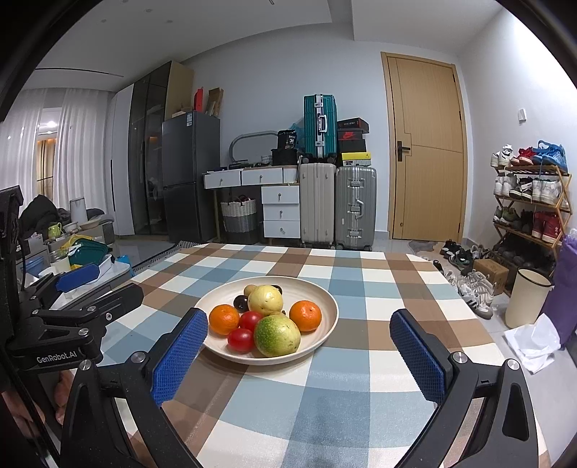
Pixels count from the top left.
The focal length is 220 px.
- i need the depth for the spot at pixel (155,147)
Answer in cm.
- 207.9 cm
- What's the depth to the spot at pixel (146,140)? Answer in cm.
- 206.0 cm
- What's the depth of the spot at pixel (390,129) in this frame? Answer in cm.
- 189.9 cm
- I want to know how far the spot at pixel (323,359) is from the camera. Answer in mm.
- 227 mm
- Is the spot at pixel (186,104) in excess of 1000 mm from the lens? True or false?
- True
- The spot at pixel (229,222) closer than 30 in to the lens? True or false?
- False
